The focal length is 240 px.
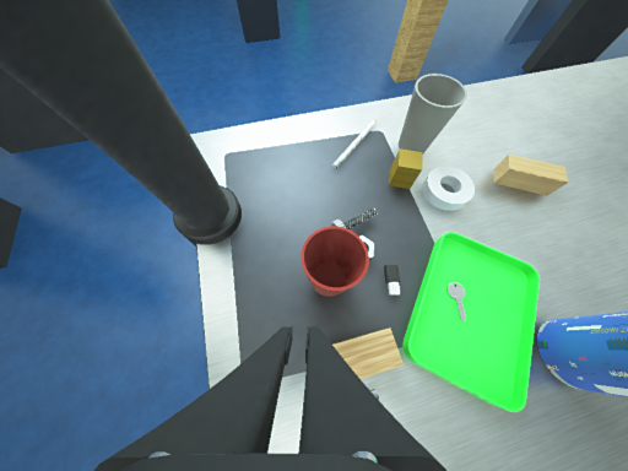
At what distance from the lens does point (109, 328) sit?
93.2cm

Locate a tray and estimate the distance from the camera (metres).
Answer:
[487, 326], 0.291 metres

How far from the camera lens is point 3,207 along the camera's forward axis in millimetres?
1062

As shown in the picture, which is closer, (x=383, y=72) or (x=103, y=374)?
(x=103, y=374)

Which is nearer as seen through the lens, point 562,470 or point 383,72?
point 562,470

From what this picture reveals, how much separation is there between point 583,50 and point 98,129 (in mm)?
2705

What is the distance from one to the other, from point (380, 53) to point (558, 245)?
6.345 ft

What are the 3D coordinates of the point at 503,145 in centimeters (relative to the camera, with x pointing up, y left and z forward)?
(15.9, -33.4, 42.1)

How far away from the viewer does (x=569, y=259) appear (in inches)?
13.12

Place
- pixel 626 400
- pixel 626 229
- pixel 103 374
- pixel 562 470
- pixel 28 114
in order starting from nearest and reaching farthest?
1. pixel 562 470
2. pixel 626 400
3. pixel 626 229
4. pixel 103 374
5. pixel 28 114

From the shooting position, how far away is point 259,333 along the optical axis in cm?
28.5

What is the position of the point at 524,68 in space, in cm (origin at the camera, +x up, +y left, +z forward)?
(117.0, -147.0, 167.1)

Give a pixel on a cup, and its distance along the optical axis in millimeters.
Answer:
(334,260), 314 millimeters

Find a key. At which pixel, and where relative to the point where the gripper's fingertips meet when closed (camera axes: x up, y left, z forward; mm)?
(458, 297), offset (-26, -189, 173)

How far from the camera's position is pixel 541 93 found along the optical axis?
0.483 meters

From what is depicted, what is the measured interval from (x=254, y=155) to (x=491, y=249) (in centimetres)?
37.8

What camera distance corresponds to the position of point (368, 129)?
0.420 meters

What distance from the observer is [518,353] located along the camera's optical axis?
27.9 centimetres

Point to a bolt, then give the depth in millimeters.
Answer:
(356,221), 330 millimeters

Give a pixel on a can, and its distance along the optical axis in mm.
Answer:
(588, 351), 230 mm

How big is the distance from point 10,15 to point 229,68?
6.267 ft

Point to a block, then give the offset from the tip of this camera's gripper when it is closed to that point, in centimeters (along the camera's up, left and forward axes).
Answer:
(371, 353), offset (-7.5, -6.9, 12.9)

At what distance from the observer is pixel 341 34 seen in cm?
182.4
